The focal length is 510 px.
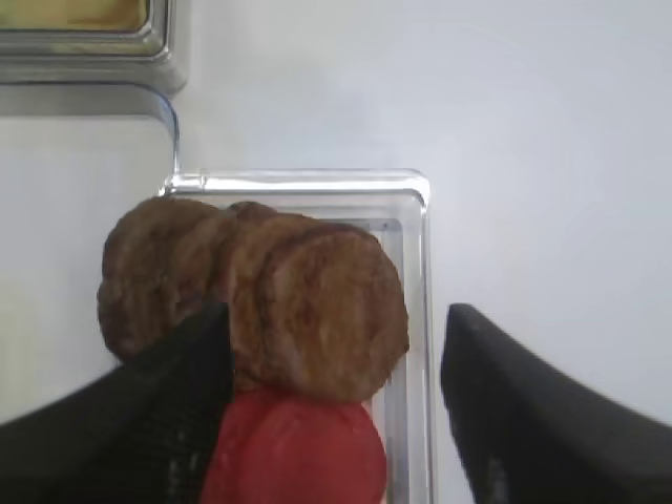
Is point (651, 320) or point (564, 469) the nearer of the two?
point (564, 469)

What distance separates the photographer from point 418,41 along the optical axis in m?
0.315

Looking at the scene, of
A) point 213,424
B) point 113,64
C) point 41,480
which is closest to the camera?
point 41,480

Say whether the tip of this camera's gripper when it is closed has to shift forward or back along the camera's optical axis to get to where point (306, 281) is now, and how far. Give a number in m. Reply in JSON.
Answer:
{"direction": "forward", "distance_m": 0.116}

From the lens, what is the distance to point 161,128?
30.5 centimetres

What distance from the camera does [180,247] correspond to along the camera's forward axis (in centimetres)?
23.3

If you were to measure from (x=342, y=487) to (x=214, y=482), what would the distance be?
6.5 cm

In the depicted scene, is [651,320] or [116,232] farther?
[651,320]

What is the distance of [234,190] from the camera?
0.261 m

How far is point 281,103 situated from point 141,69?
0.079m

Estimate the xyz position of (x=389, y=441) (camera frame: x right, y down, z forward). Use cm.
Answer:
(2.7, 11.2, 28.0)

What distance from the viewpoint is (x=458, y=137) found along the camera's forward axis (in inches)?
12.08

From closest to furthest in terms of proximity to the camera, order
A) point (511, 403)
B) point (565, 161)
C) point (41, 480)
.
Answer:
point (41, 480)
point (511, 403)
point (565, 161)

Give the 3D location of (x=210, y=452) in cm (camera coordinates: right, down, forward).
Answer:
(-2.8, 4.7, 11.2)

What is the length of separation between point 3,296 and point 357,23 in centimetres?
26.0

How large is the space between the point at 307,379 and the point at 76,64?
20.8cm

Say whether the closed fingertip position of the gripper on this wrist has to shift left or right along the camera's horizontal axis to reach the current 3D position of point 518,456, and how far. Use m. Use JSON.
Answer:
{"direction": "right", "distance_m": 0.028}

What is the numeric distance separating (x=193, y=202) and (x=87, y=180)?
0.307 feet

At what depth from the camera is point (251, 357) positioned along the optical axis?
0.757ft

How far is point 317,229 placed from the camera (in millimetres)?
250

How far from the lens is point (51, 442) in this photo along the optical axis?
0.061 m

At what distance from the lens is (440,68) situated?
0.313m

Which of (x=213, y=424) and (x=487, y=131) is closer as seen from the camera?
(x=213, y=424)

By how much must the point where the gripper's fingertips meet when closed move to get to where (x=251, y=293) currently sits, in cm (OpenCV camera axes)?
(-3.9, 0.1, 10.9)

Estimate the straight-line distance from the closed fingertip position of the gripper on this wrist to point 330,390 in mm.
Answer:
125

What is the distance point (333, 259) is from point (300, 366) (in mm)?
53

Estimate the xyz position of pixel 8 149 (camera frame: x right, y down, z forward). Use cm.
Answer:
(-19.4, -5.1, 30.3)
